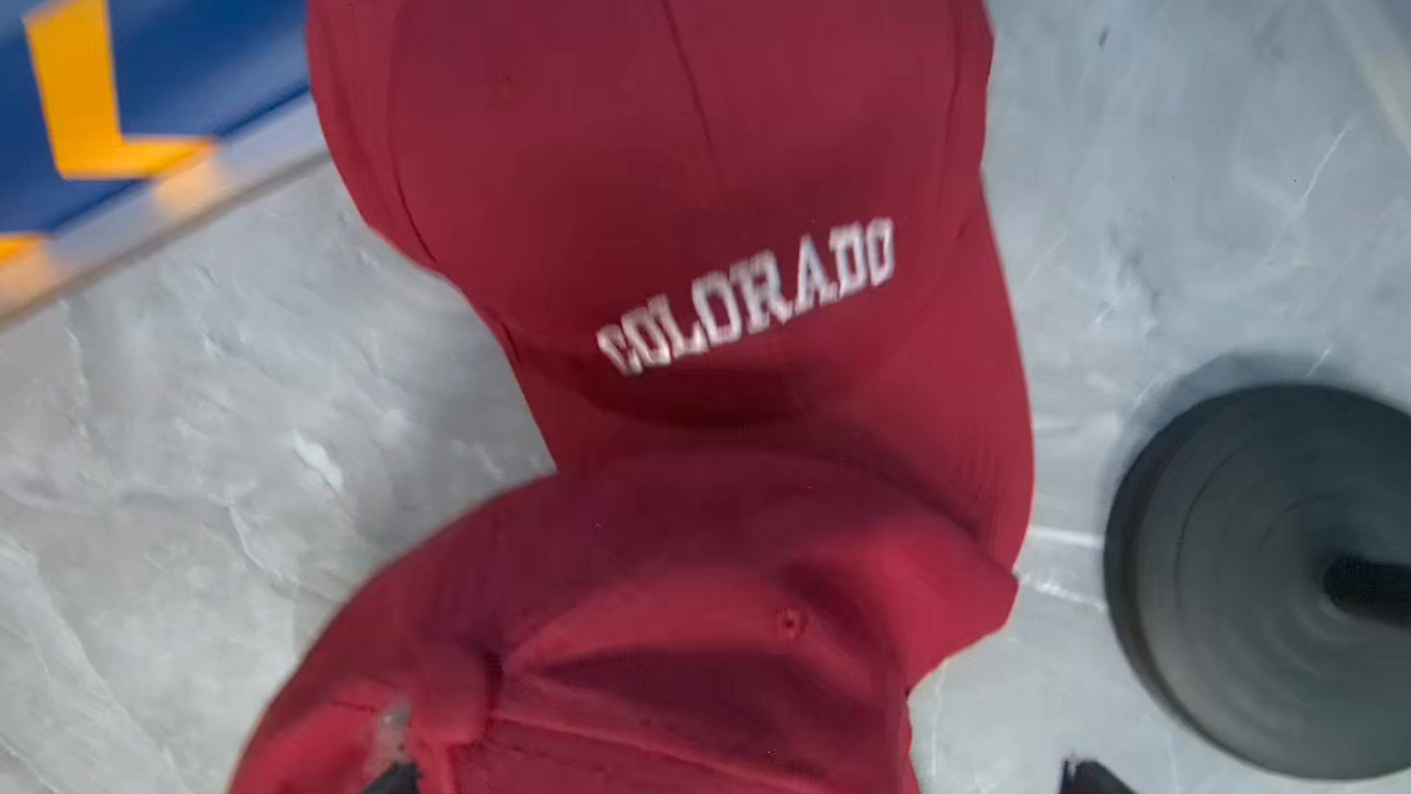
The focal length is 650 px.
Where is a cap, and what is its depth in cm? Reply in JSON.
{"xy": [648, 652], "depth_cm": 12.3}
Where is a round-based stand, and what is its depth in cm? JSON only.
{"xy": [1282, 480], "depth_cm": 19.6}
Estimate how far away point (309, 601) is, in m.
0.236
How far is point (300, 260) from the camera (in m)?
0.244
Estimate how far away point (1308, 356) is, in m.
0.214
